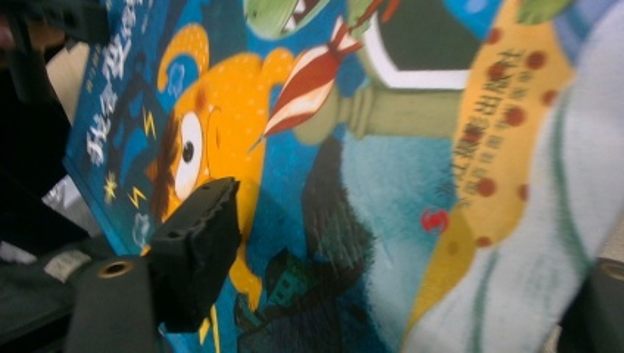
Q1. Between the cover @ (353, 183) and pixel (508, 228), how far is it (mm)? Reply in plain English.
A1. I get 39 mm.

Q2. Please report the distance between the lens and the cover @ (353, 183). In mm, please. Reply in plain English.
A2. Approximately 86 mm.

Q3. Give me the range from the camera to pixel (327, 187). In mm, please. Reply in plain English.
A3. Depth: 91 mm.

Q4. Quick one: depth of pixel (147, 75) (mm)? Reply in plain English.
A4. 189 mm from the camera.

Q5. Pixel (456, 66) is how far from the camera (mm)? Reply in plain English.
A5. I'd estimate 87 mm.

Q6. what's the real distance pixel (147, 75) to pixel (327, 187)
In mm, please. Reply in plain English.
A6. About 155 mm apart.

